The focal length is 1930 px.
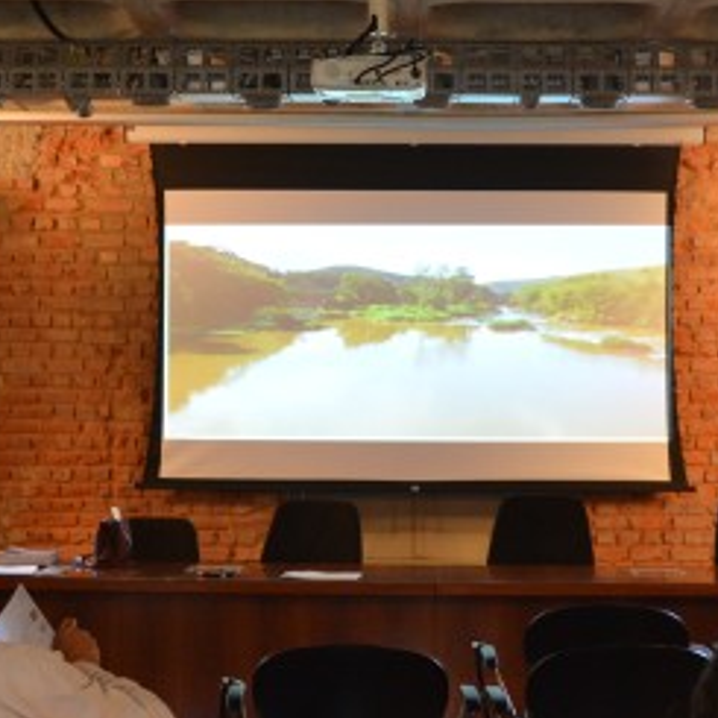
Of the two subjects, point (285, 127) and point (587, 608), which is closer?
point (587, 608)

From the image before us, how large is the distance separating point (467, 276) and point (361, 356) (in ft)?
2.43

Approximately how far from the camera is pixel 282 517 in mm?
9001

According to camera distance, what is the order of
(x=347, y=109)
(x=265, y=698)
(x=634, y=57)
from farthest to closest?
(x=347, y=109) > (x=634, y=57) > (x=265, y=698)

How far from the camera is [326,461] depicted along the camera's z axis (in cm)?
1082

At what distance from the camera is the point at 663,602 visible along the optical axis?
7.92 meters

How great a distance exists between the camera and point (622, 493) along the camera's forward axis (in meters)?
10.8

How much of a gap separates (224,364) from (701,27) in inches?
145

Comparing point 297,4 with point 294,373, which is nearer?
point 297,4

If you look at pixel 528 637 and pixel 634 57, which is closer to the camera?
pixel 528 637

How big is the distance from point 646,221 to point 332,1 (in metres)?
3.24

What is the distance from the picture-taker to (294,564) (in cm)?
884

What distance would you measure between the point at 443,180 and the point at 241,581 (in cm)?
344

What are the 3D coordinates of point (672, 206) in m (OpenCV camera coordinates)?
(1.76, -0.86, 10.76)

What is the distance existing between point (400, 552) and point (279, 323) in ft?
4.77

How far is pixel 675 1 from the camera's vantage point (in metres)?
7.78

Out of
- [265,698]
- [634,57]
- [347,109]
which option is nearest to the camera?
[265,698]

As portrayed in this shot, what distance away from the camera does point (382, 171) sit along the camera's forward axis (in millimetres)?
10789

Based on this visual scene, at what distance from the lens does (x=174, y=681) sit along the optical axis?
8287mm

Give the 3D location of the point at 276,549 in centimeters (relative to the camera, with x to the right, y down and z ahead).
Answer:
(-38, 87, 896)

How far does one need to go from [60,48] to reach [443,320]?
3154mm

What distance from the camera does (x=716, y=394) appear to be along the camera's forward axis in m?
10.9

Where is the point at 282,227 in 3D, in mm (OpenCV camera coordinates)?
(-428, -744, 10853)
